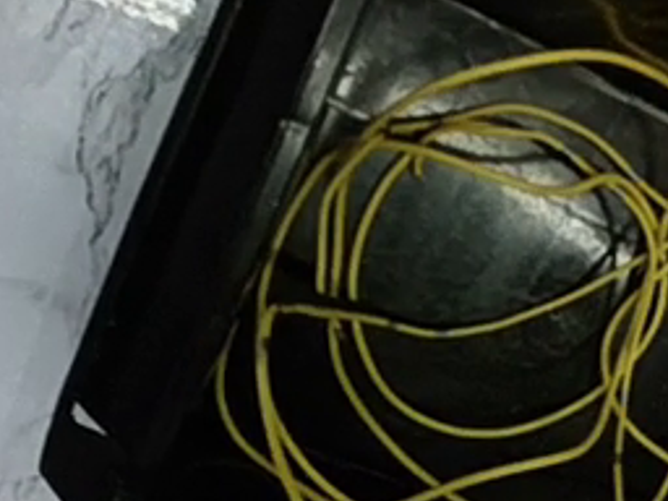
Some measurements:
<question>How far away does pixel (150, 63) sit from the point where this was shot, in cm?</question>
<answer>17.0 centimeters</answer>
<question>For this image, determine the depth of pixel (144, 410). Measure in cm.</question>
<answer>14.0 centimeters</answer>
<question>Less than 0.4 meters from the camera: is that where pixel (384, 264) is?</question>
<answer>yes</answer>
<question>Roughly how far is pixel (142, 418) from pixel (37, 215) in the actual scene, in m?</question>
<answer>0.055 meters</answer>
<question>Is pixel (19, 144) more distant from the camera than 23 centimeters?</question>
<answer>no</answer>
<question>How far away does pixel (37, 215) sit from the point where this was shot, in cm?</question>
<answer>17.3 centimeters</answer>
